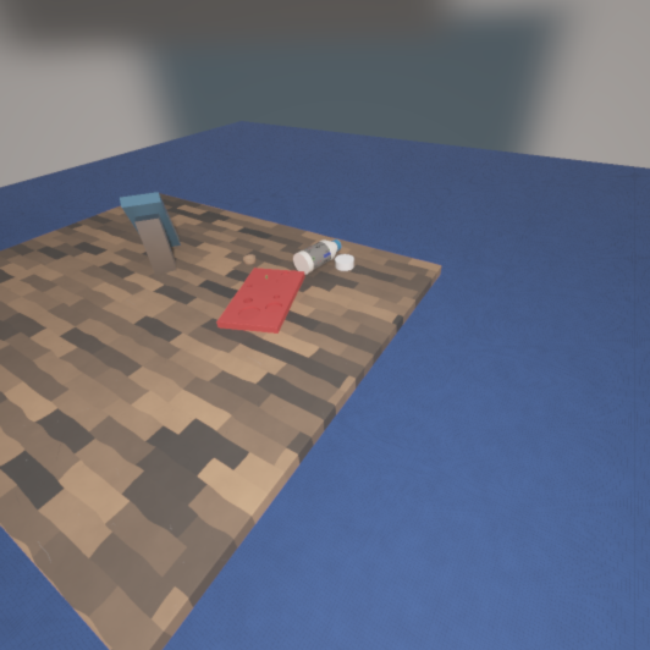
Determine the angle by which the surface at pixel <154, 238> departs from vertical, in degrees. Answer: 0
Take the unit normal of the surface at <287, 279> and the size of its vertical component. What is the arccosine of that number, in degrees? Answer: 1
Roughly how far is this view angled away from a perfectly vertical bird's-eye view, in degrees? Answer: 51
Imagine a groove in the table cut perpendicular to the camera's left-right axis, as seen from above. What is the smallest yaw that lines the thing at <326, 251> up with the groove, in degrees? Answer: 46
